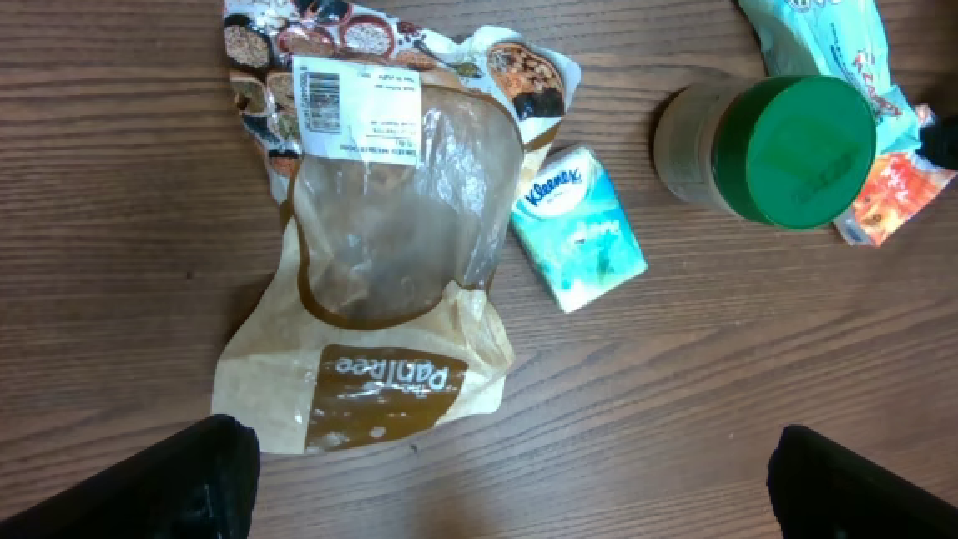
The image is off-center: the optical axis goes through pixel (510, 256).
Query: Report x, y, z in inches for the teal tissue pack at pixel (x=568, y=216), relative to the camera, with axes x forward, y right, z up.
Result: (10.7, 1.1, 0.8)
Query: How is the green-lidded jar positioned relative to the camera? Give its x, y, z in inches, where the axes are x forward, y right, z up.
Result: (8.9, 4.2, 1.9)
Query: Please provide the camera-relative position of the teal snack packet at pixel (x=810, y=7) as an (x, y, z) triple in inches, using the convention x forward, y right, z up.
Result: (10.9, 6.1, 5.0)
